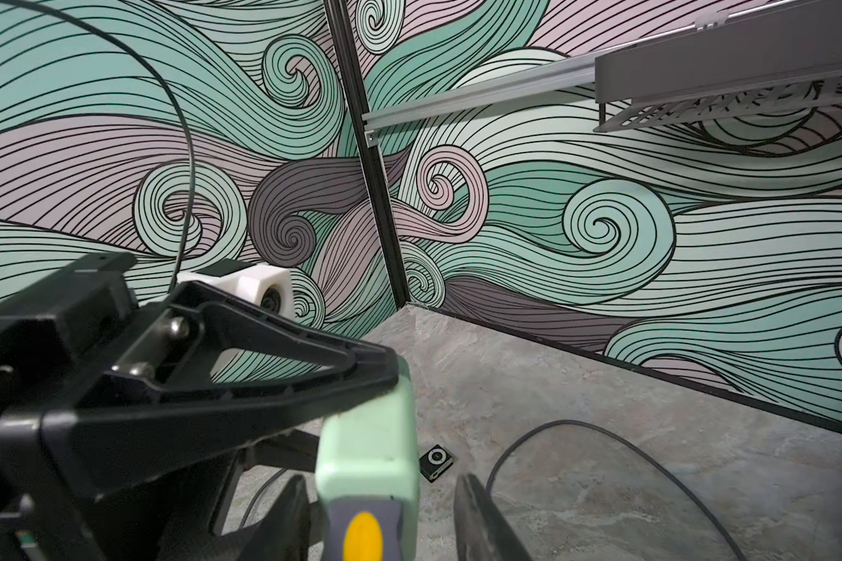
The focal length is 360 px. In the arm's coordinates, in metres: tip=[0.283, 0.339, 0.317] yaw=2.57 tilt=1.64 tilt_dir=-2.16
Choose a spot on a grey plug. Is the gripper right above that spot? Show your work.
Grey plug: pixel (366, 552)
Going straight down, the gripper lands at: (376, 496)
Offset right in the picture ≈ 0.000 m
Offset up in the picture ≈ -0.020 m
Picture right, in the arm's axes = (cos(yaw), sin(yaw)) = (cos(2.57), sin(2.57)) = (-0.841, 0.541)
Picture up, in the arm's axes = (-sin(yaw), cos(yaw)) = (-0.541, -0.841)
Move = offset right × picture right + offset up × picture up = 0.000 × (-0.841, 0.541) + (-0.020) × (-0.541, -0.841) = (0.011, 0.017) m
Target = tip + move = (0.283, 0.339) + (0.011, 0.017) = (0.294, 0.356) m
Length of the move = √(0.011² + 0.017²) = 0.02025 m
Lined up (within 0.02 m)? 0.02025 ≥ 0.02, so no
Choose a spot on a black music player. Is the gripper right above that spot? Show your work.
Black music player: pixel (434, 461)
Going straight down, the gripper lands at: (376, 496)
Offset right in the picture ≈ 0.012 m
Offset up in the picture ≈ 0.286 m
Picture right, in the arm's axes = (cos(yaw), sin(yaw)) = (cos(2.57), sin(2.57)) = (-0.841, 0.541)
Picture up, in the arm's axes = (-sin(yaw), cos(yaw)) = (-0.541, -0.841)
Move = offset right × picture right + offset up × picture up = 0.012 × (-0.841, 0.541) + 0.286 × (-0.541, -0.841) = (-0.165, -0.234) m
Target = tip + move = (0.283, 0.339) + (-0.165, -0.234) = (0.118, 0.105) m
Length of the move = √((-0.165)² + (-0.234)²) = 0.286 m
Lined up (within 0.02 m)? 0.286 ≥ 0.02, so no
